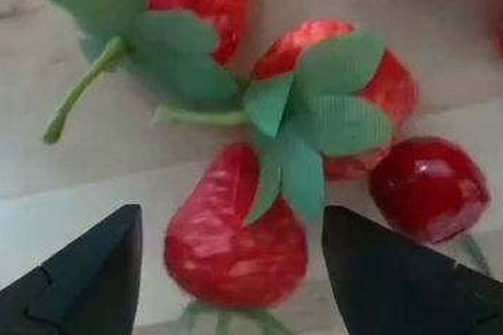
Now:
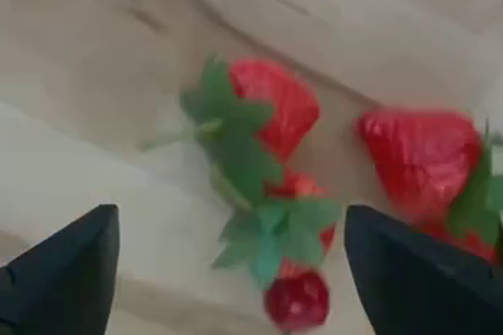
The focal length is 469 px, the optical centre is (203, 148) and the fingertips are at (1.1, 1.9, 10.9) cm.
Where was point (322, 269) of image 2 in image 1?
[427, 134]
